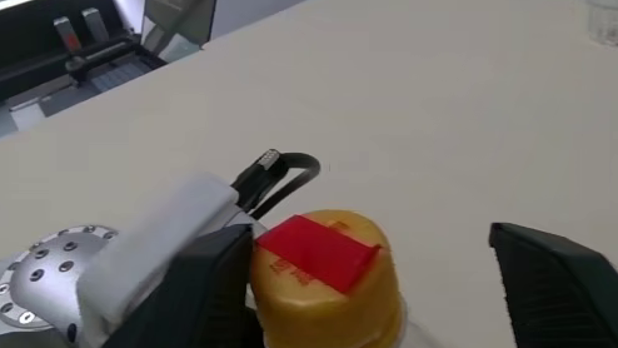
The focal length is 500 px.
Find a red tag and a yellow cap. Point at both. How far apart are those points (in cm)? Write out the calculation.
Red tag: at (327, 254), depth ≈ 9.0 cm
Yellow cap: at (333, 329), depth ≈ 8.4 cm
Gap across the image ≈ 1.2 cm
Depth gap = 9.0 - 8.4 = 0.6 cm
Distance = √(gap across the image² + depth gap²) = √(1.2² + 0.6²) = 1.3 cm
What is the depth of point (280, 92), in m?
0.56
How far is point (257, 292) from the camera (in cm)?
9.1
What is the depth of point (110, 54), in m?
1.05
